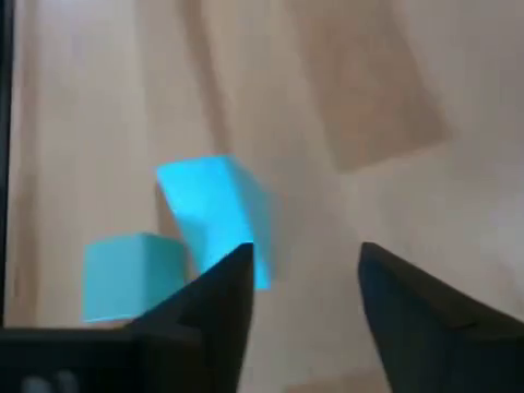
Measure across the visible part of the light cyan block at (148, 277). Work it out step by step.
Physical span ≈ 3.9 cm
Edge pixels: (83, 277), (185, 277)
Span in pixels = 185 − 83 = 102 px
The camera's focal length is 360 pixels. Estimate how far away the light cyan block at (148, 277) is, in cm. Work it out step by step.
Distance from the camera = focal length × physical span / span in pixels = 360 × 3.9 / 102 = 13.8 cm
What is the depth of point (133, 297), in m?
0.131
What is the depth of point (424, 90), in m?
0.146
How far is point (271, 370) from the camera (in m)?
0.137
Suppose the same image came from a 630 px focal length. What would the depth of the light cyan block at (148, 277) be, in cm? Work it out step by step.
Distance from the camera = focal length × physical span / span in pixels = 630 × 3.9 / 102 = 24.1 cm
